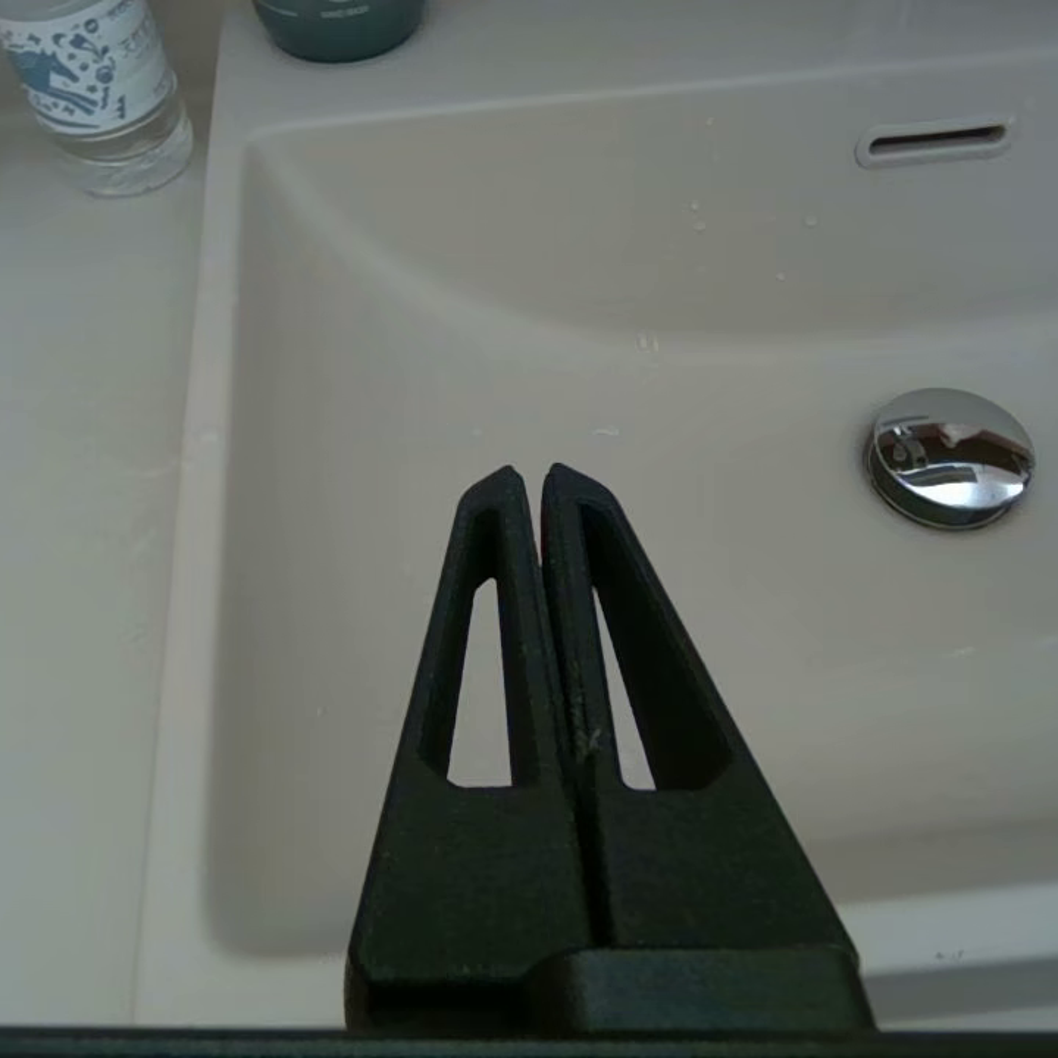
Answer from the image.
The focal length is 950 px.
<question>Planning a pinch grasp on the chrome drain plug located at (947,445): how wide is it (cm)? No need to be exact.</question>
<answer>7 cm</answer>
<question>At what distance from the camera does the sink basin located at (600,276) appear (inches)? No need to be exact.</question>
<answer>17 in</answer>
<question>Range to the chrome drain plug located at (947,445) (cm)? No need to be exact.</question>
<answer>41 cm</answer>
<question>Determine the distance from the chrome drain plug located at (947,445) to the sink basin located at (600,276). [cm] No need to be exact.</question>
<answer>17 cm</answer>
